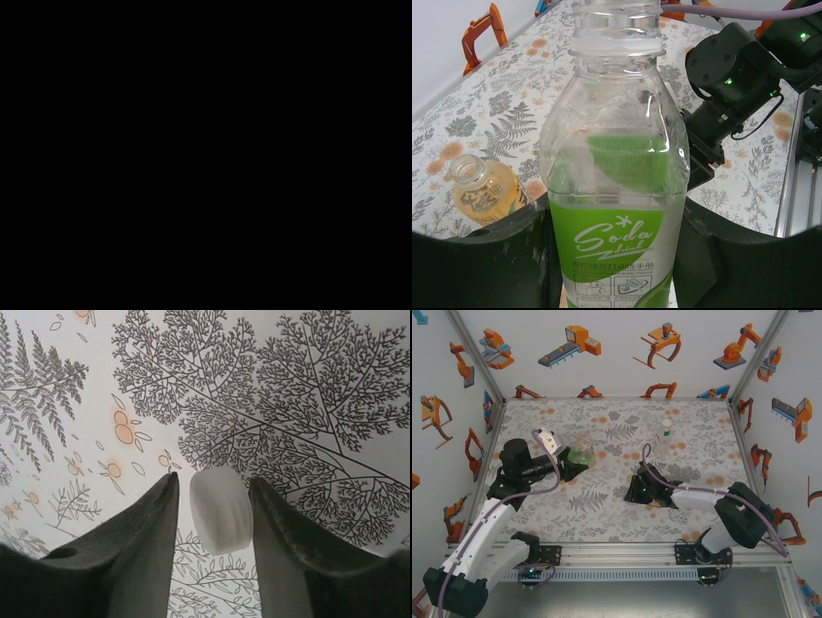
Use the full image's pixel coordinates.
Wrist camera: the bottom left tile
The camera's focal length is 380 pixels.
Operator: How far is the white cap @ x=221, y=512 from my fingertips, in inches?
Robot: Approximately 0.5 in
